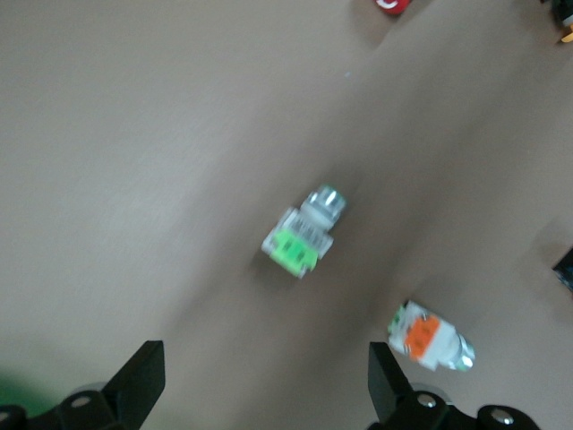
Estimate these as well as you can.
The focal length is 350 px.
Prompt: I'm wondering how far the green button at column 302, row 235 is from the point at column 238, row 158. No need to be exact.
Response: 7 cm.

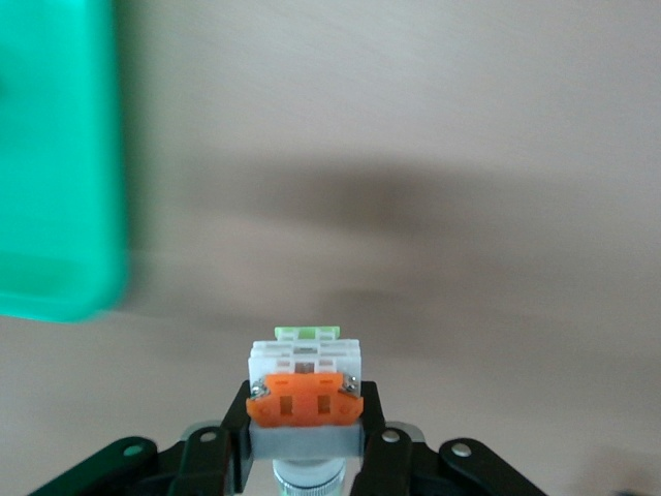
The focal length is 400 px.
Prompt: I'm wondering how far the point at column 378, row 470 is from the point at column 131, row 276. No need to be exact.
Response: 19 cm.

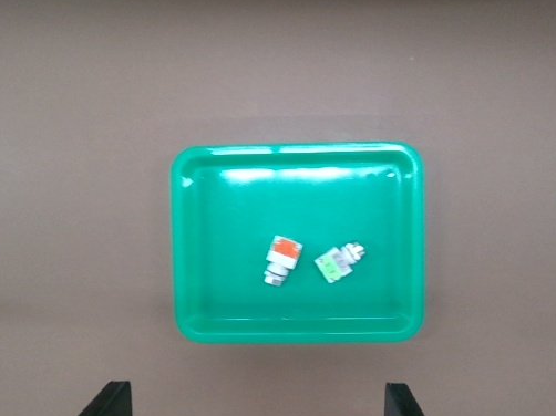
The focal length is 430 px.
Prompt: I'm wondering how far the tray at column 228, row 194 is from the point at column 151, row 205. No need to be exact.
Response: 11 cm.

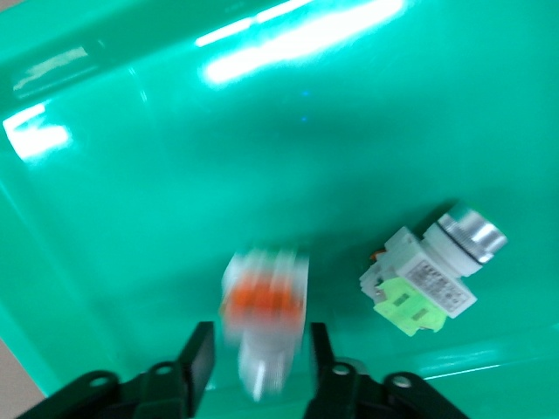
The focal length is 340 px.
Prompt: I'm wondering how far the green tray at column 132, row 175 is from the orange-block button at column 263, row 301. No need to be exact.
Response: 9 cm.

